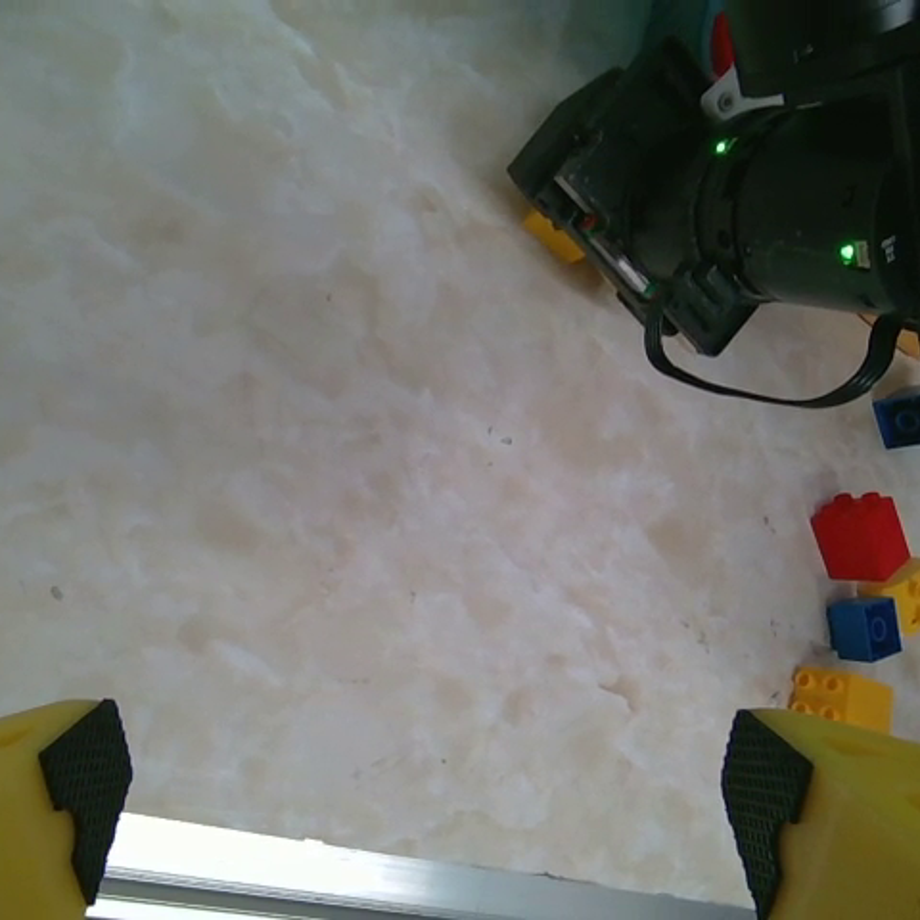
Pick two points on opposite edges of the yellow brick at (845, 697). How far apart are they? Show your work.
Actual size ≈ 5.1 cm
Edges: (794, 685), (890, 708)
Apparent size = √((890 - 794)² + (708 - 685)²) = 99 px
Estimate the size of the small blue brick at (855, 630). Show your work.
Actual size ≈ 3.8 cm
Edges: (831, 635), (897, 624)
Apparent size = √((897 - 831)² + (635 - 624)²) = 67 px
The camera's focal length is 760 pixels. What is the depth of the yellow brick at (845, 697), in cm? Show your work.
Distance from the camera = focal length × actual size / apparent size = 760 × 5.1 / 99 = 39.2 cm
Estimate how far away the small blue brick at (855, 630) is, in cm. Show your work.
Distance from the camera = focal length × actual size / apparent size = 760 × 3.8 / 67 = 43.1 cm
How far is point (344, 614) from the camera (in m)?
0.29
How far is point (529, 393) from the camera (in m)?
0.35
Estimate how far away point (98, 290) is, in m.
0.26
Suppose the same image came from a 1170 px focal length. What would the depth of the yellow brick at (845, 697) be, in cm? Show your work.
Distance from the camera = focal length × actual size / apparent size = 1170 × 5.1 / 99 = 60.3 cm
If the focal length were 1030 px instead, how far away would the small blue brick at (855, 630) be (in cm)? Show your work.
Distance from the camera = focal length × actual size / apparent size = 1030 × 3.8 / 67 = 58.4 cm
